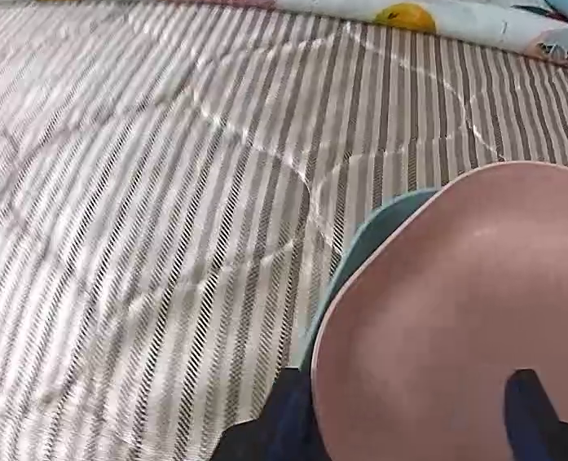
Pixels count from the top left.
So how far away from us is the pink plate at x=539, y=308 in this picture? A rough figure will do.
Roughly 6 in.

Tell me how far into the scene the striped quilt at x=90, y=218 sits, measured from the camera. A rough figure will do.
Roughly 8 in.

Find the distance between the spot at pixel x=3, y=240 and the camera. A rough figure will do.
Roughly 8 in.

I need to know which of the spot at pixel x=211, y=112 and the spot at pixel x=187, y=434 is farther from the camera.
The spot at pixel x=211, y=112.

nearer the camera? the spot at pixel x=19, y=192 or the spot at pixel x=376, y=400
The spot at pixel x=376, y=400.

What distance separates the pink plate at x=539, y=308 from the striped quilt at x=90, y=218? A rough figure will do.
Roughly 7 in.

